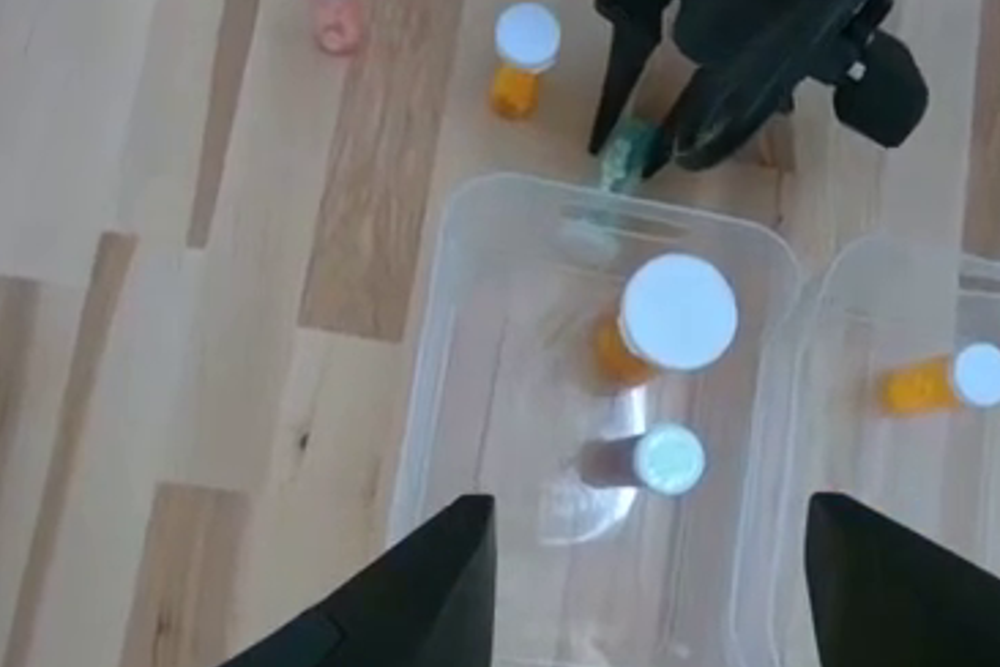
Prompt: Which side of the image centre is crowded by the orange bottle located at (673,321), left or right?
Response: right

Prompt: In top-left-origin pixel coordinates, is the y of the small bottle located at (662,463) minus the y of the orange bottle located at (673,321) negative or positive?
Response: positive

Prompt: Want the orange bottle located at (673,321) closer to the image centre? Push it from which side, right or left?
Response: right

